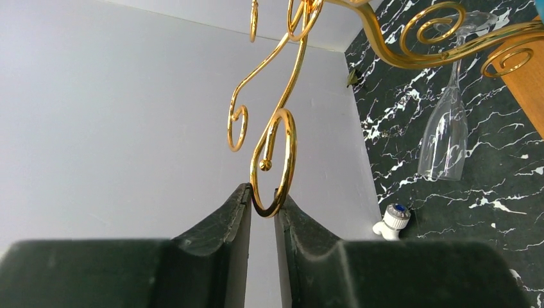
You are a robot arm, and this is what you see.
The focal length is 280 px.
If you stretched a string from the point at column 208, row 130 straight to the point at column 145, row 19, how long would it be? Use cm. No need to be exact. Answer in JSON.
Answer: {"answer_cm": 28}
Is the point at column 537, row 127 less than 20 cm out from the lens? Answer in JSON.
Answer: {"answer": false}
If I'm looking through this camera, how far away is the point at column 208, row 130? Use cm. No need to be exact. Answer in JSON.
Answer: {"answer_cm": 52}
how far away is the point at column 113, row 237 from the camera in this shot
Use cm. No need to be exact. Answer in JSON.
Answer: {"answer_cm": 40}
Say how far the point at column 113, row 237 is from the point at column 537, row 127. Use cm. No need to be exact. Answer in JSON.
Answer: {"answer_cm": 55}
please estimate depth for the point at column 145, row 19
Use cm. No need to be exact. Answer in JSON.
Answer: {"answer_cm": 57}
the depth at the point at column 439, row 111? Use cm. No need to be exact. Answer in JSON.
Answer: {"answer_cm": 42}
